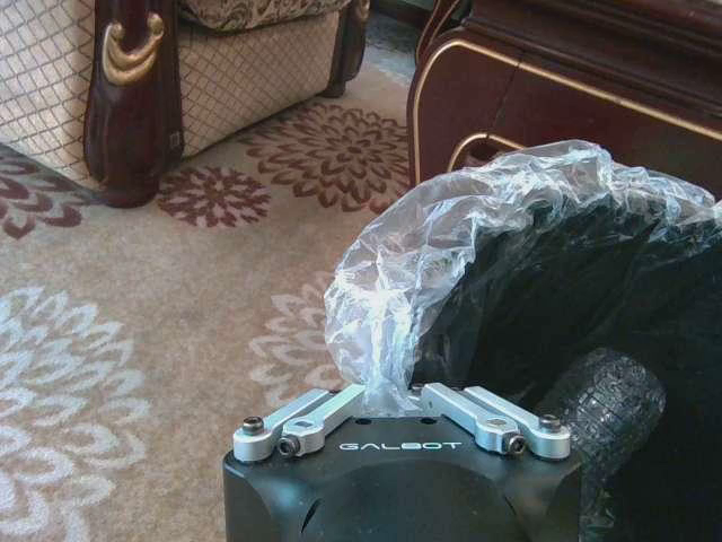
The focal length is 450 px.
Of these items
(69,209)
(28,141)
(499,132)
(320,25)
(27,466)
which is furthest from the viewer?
(320,25)

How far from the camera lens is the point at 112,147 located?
0.700 meters

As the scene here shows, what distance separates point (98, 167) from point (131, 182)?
65mm

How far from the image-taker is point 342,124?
128.5 cm

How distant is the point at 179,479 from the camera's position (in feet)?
1.646

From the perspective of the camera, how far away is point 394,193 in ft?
3.489

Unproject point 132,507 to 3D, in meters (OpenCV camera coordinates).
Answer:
(-0.249, 0.243, 0.471)

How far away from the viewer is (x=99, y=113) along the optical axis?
2.179 feet

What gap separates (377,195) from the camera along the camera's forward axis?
104.3cm

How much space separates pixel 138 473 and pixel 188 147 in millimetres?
630

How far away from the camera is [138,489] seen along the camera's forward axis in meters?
0.484

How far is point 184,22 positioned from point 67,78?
0.711 feet

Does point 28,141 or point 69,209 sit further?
point 69,209

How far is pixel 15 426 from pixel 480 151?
659 mm

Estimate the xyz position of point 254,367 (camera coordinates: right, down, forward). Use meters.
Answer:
(-0.157, 0.125, 0.629)

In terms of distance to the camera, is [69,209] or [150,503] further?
[69,209]

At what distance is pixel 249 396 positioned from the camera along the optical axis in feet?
1.954

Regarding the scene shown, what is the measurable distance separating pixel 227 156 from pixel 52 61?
413 millimetres

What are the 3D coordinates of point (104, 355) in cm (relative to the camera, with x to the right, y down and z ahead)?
(-34.9, 10.1, 59.0)

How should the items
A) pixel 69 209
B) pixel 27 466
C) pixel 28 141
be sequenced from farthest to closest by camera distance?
1. pixel 69 209
2. pixel 28 141
3. pixel 27 466

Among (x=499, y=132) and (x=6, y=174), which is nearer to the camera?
(x=499, y=132)

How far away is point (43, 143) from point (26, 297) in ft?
0.804

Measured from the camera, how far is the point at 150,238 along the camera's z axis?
76.9 cm
